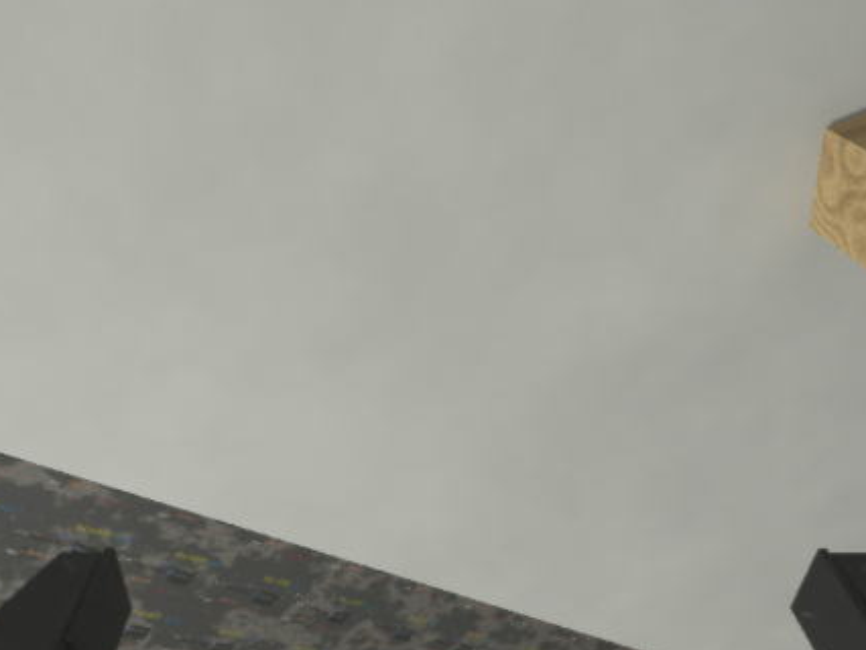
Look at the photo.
**Question:** Is the gripper pointing at the spot at (76, 214) tightly enough, meaning within 5 cm? Reply YES or NO.
**Answer:** NO

**Question:** How far forward must the end effector still travel before its fingertips draw even with the spot at (279, 411)?
**Answer:** 12.1 cm

**Question:** In gripper-forward terms, how far away is the spot at (76, 214) from the tips?
**Answer:** 10.6 cm

**Question:** how far in front of the tool tip is the spot at (273, 382), along the approach
**Answer:** 12.0 cm

